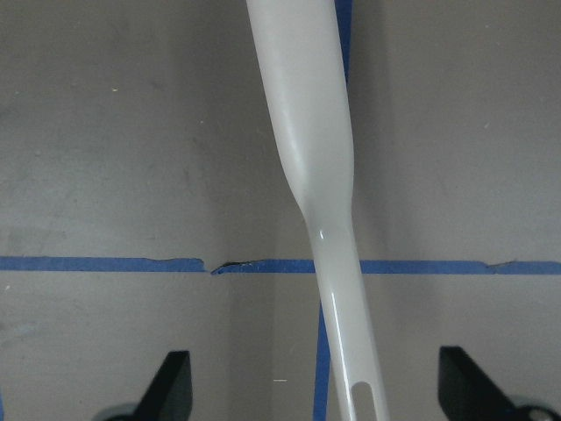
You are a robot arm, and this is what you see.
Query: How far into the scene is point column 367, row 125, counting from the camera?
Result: ~24.9 cm
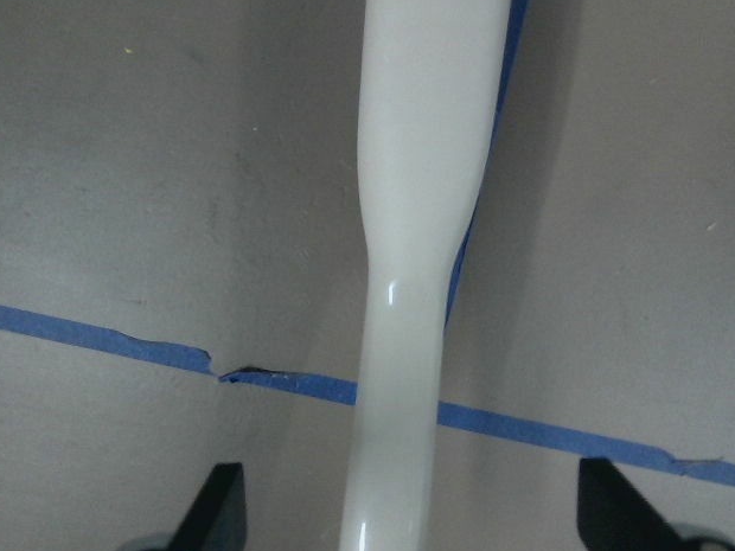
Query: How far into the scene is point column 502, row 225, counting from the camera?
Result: ~20.7 cm
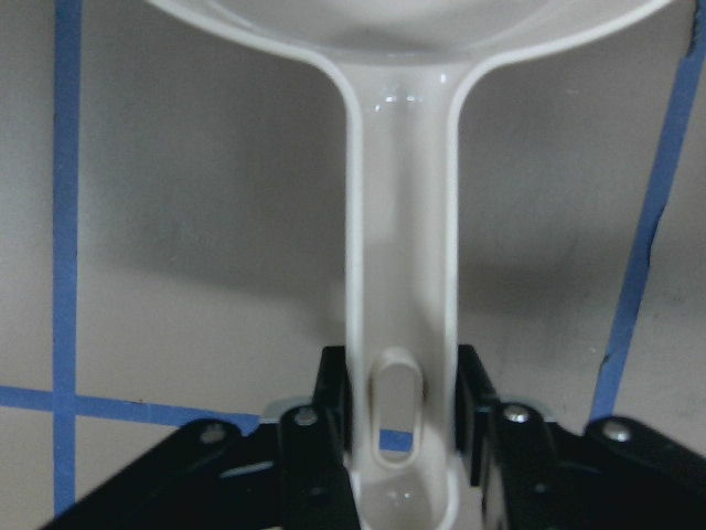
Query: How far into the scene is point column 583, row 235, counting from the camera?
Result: ~21.6 cm
